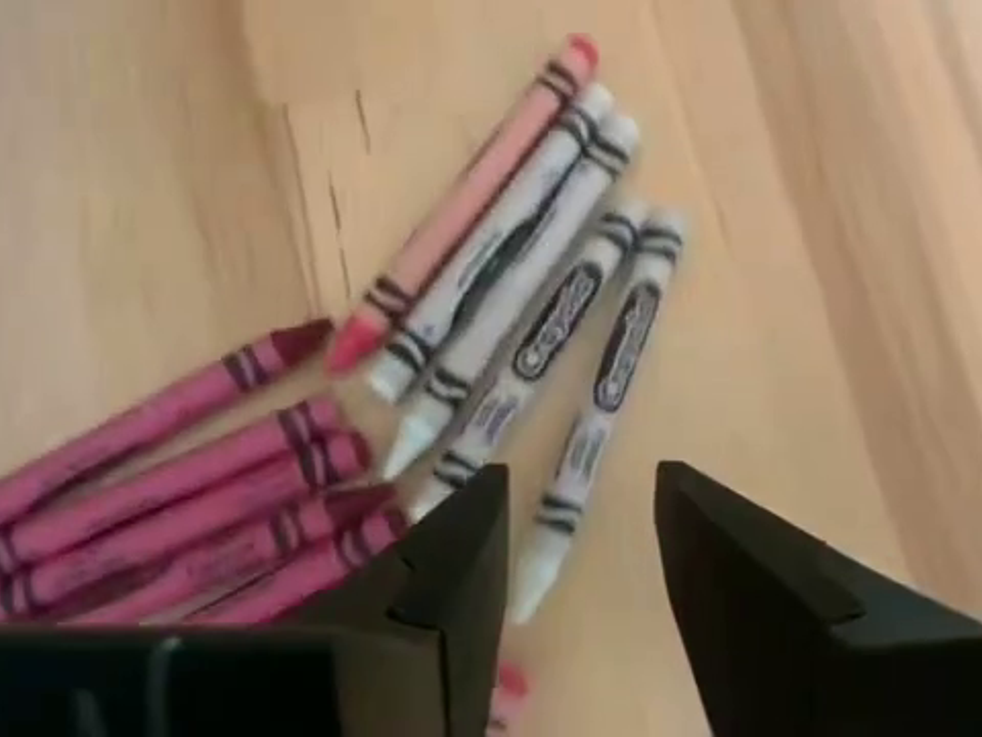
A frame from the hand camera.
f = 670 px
If the magenta crayon seen at <66, 525> and the pink crayon seen at <301, 471> were packed into a tray keeping their left-to-right order from the photo, which end would the magenta crayon seen at <66, 525> go in, left or right?
left
In the camera image, with column numbers increasing rightward, does the magenta crayon seen at <66, 525> have a larger or smaller column number than the gripper?
smaller
